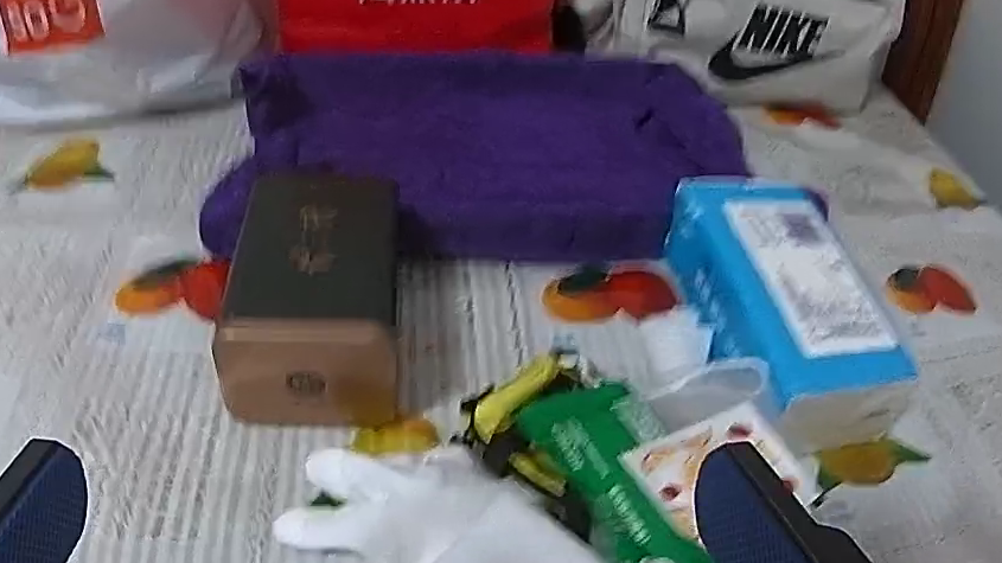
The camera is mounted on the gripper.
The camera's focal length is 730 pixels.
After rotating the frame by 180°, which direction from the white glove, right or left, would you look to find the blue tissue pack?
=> Left.
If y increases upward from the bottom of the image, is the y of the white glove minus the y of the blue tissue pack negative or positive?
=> Negative.
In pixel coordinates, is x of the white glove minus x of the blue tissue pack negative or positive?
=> Negative.
